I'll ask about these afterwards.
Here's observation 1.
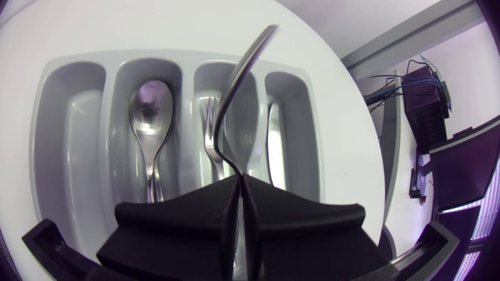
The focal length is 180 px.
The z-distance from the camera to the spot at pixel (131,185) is 14 cm.
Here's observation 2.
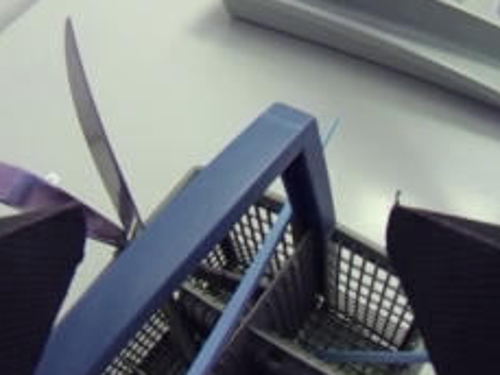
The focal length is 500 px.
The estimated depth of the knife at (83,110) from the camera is 21 cm.
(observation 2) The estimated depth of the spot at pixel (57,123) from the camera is 47 cm.
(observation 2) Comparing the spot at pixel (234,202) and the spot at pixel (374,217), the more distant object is the spot at pixel (374,217).
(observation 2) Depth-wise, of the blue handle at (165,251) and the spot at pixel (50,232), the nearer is the spot at pixel (50,232).
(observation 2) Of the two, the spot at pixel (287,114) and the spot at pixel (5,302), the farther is the spot at pixel (287,114).
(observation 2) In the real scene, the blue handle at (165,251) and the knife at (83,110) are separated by 11 cm, point to point.
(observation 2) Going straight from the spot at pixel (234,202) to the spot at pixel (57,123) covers 39 cm.
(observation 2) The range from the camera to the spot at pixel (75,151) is 45 cm.
